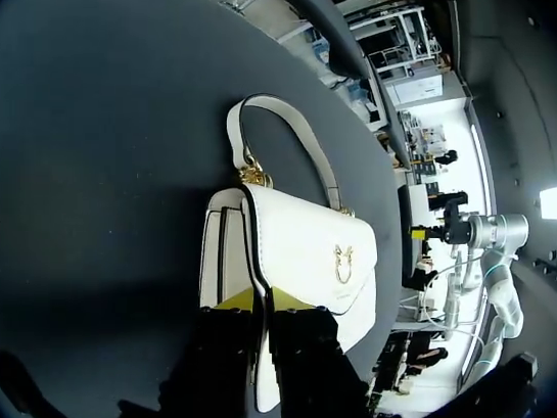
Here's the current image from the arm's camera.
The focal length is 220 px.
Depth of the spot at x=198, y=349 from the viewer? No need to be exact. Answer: roughly 6 cm
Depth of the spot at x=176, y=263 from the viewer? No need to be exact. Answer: roughly 12 cm
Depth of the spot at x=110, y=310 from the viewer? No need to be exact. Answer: roughly 8 cm
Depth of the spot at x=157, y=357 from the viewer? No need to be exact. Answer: roughly 9 cm
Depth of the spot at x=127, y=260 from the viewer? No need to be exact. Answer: roughly 9 cm
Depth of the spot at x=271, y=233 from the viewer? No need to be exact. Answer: roughly 12 cm
